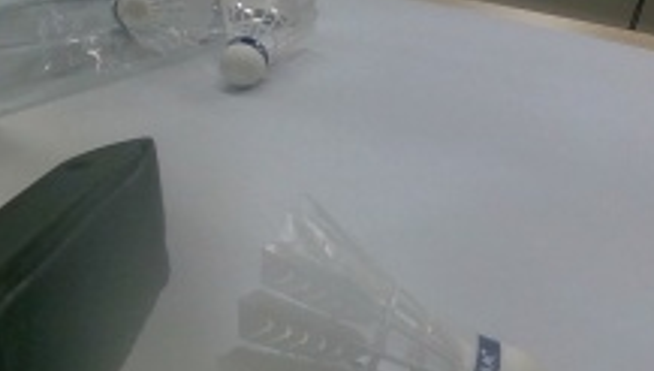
does the point at (302,67) sit closer to the lens than the shuttlecock near (381,369) does
A) Yes
B) No
=> B)
ok so the point at (302,98) and the point at (143,291), which one is further away from the camera in this shot
A) the point at (302,98)
B) the point at (143,291)
=> A)
Which is the far one, the point at (113,110) or the point at (607,49)?
A) the point at (113,110)
B) the point at (607,49)
=> B)
distance from camera to the point at (547,212)?
A) 261 mm
B) 493 mm
C) 139 mm
D) 74 mm
=> A)
